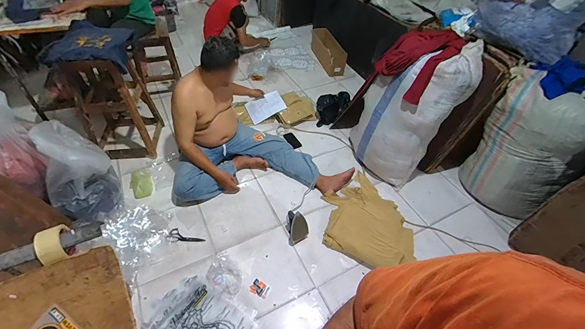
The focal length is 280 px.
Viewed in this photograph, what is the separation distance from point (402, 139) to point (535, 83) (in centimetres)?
65.8

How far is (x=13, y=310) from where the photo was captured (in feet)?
1.965

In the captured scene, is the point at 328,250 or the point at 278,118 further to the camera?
the point at 278,118

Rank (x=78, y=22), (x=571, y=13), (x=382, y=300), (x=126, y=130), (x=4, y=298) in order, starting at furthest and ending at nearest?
(x=126, y=130)
(x=78, y=22)
(x=571, y=13)
(x=4, y=298)
(x=382, y=300)

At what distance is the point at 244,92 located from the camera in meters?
2.260

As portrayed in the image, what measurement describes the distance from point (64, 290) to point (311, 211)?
126.1cm

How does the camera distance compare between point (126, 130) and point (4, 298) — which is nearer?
point (4, 298)

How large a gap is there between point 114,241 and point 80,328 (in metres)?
1.001

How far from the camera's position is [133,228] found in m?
1.563

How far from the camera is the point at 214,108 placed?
1.699 metres

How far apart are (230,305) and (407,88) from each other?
1.434 metres

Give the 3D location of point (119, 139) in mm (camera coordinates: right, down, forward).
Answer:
(-1300, -189, 2117)

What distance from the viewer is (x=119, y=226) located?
1556mm

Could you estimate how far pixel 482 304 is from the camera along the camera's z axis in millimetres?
199

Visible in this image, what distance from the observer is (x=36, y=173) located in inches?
55.41

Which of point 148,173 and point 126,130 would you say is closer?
point 148,173

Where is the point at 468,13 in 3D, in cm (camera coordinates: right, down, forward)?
(101.2, -87.1, 162.0)

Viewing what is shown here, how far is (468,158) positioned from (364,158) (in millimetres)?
655

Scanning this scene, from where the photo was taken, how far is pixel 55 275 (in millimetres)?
645

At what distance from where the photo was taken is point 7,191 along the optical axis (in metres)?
1.158

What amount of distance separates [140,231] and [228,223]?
475 mm

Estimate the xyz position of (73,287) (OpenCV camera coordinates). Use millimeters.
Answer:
(-494, 277, 635)

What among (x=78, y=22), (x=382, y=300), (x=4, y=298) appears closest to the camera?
(x=382, y=300)
